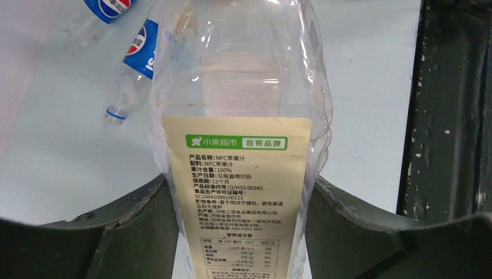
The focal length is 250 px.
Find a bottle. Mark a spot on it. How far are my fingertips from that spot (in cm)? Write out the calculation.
Where the fingertips would meet: at (243, 169), depth ≈ 14.9 cm
Bottle: at (134, 72), depth ≈ 38.0 cm
Ahead = object depth - fingertip depth = 38.0 - 14.9 = 23.1 cm
Right of the fingertips ≈ -17.1 cm
Down from the fingertips ≈ -12.0 cm
Straight-line distance = sqrt(ahead^2 + right^2 + down^2) = sqrt(23.1^2 + (-17.1)^2 + (-12.0)^2) = 31.1 cm
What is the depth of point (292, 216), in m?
0.107
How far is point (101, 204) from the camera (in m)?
0.395
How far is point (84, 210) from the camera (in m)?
0.404
